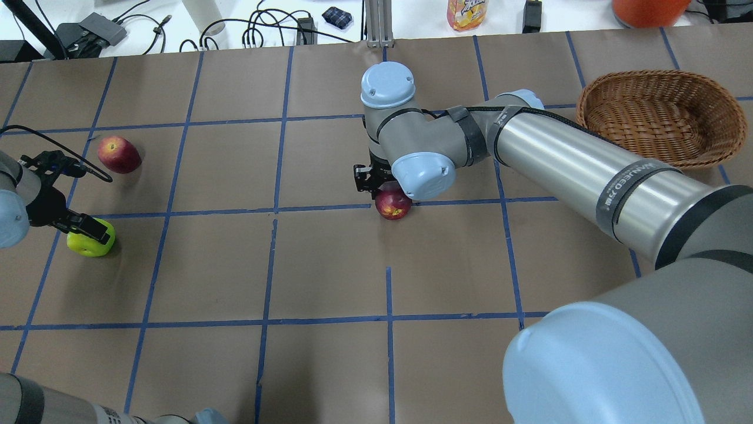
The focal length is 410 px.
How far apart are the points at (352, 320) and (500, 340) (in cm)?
27.8
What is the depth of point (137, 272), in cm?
85.5
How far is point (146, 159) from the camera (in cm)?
96.5
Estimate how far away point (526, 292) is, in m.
0.795
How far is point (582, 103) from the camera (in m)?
0.888
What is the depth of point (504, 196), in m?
0.876
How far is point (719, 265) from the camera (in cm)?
23.7
